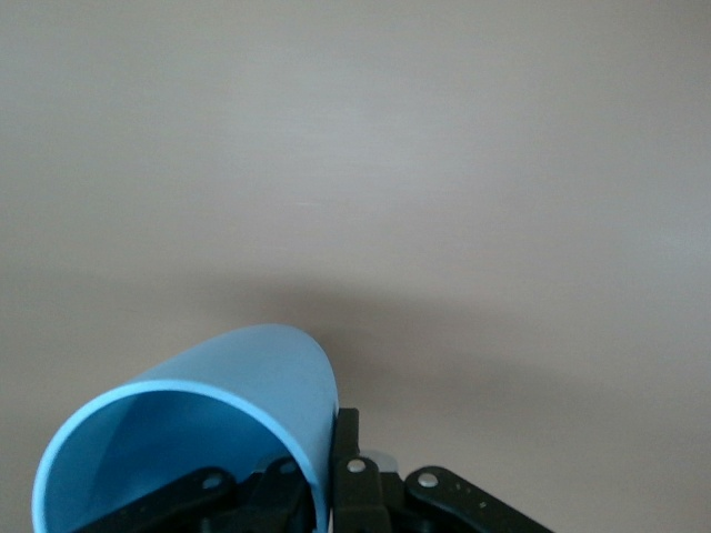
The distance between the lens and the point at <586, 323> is 12.5 inches.
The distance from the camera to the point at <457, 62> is 11.2 inches.
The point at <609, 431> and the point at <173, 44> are 16.6 inches apart.
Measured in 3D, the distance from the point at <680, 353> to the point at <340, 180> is 11.3 inches.
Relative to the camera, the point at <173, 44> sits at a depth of 10.9 inches.
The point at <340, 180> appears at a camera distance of 11.6 inches.
